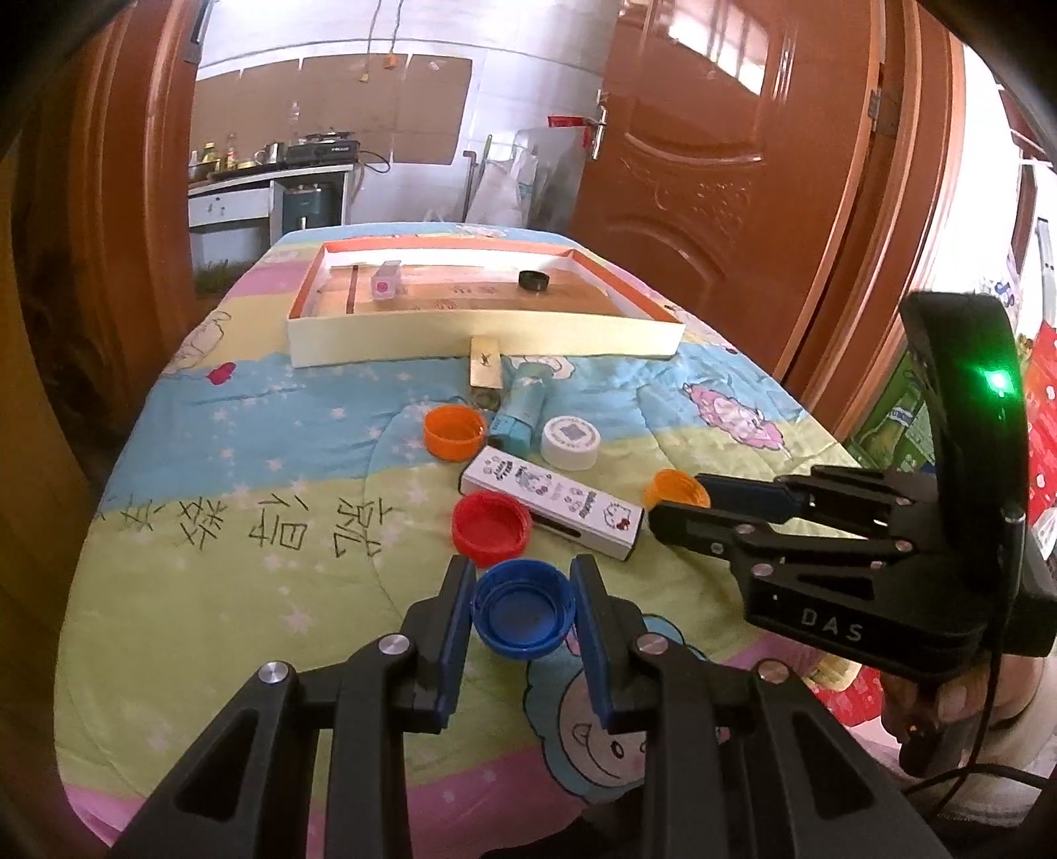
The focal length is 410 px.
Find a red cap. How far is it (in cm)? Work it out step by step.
Position in the image: (491, 526)
Opposite edges: (451, 523), (529, 538)
Size in pixels = √((529 − 451)² + (538 − 523)²) = 79 px
True size ≈ 3.0 cm
Depth = focal length × true size / size in pixels = 410 × 3.0 / 79 = 15.6 cm
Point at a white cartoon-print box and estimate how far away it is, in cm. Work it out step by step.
Position in the image: (552, 499)
Opposite edges: (468, 467), (636, 537)
Size in pixels = √((636 − 468)² + (537 − 467)²) = 182 px
True size ≈ 7.6 cm
Depth = focal length × true size / size in pixels = 410 × 7.6 / 182 = 17.1 cm
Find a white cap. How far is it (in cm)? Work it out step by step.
Position in the image: (570, 441)
Opposite edges: (541, 437), (599, 450)
Size in pixels = √((599 − 541)² + (450 − 437)²) = 59 px
True size ≈ 2.9 cm
Depth = focal length × true size / size in pixels = 410 × 2.9 / 59 = 20.2 cm
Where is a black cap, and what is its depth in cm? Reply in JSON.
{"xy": [534, 281], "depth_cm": 36.0}
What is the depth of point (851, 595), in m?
0.084
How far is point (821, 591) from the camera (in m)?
0.086
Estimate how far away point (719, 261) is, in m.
0.662
